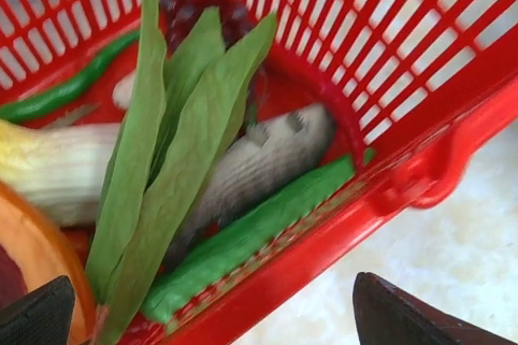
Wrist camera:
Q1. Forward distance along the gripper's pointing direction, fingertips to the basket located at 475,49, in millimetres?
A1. 166 mm.

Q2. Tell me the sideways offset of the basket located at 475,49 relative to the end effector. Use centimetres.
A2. Right: 14.9 cm.

